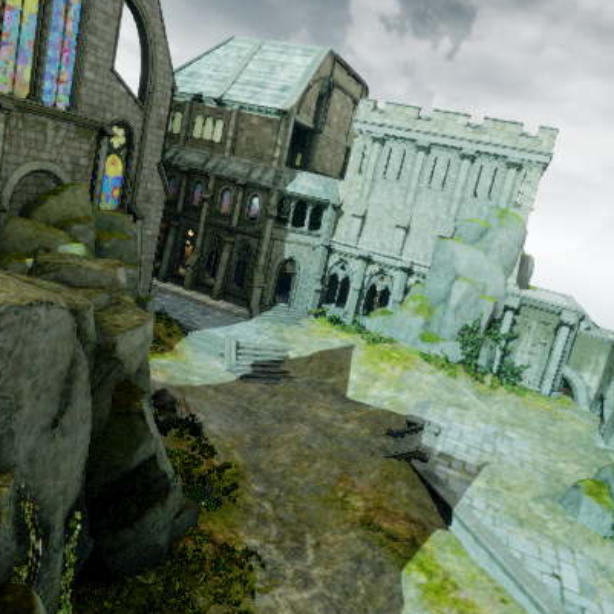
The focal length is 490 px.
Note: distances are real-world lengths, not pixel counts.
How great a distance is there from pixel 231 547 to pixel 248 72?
34.1 metres

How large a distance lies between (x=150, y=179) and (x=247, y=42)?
672 inches

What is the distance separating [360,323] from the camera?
1468 inches

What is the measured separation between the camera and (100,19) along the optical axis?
80.9 ft

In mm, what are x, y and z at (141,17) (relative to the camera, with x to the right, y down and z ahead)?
(-9126, -16180, 26800)

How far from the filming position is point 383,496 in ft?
62.8

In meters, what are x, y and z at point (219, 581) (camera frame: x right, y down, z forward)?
(-2.33, 7.43, 14.06)

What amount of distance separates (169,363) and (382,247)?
17.6 metres

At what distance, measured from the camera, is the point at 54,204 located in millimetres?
23854

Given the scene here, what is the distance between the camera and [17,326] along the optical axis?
27.4 feet

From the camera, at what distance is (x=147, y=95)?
2889cm

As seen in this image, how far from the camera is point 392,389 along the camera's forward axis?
27.7m

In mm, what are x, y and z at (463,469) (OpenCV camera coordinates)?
(6616, 6726, 20694)

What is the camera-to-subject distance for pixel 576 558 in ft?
54.0

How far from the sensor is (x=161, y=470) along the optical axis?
1383 cm

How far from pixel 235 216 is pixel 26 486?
2889cm

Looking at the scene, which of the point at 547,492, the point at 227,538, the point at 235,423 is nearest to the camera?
the point at 227,538

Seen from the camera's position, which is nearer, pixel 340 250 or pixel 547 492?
pixel 547 492

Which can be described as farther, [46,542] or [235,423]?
[235,423]

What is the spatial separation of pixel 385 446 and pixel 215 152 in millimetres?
25952

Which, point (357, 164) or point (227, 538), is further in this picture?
point (357, 164)

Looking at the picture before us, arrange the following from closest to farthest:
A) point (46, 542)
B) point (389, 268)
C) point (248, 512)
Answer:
point (46, 542) → point (248, 512) → point (389, 268)

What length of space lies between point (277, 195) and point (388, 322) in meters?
12.1
